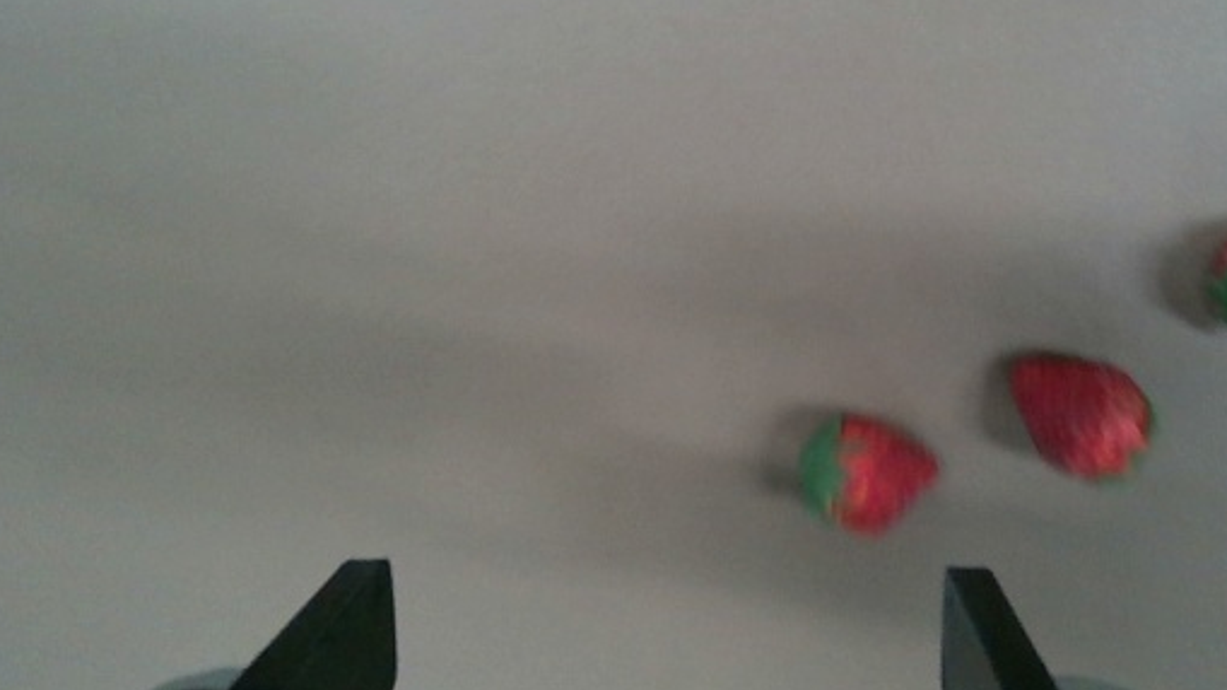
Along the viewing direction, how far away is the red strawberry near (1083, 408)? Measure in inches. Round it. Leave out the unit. 10
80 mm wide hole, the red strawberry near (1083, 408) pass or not Yep
